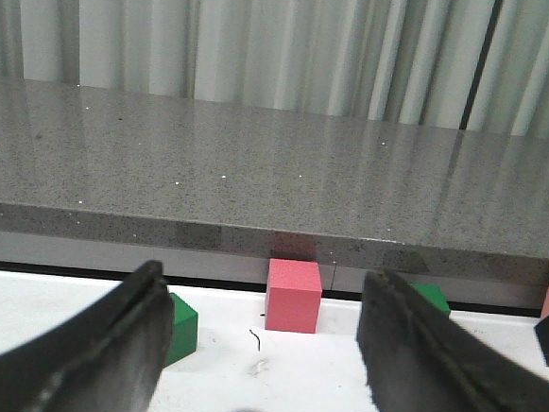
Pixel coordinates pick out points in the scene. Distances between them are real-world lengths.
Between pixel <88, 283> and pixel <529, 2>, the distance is 111.1 centimeters.
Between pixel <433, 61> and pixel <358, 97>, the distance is 19.4 centimeters.
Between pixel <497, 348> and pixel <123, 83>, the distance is 99.0 centimeters.
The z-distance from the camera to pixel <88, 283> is 58.8 centimeters.
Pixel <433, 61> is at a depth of 112.2 centimeters.
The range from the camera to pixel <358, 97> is 117.4 centimeters.
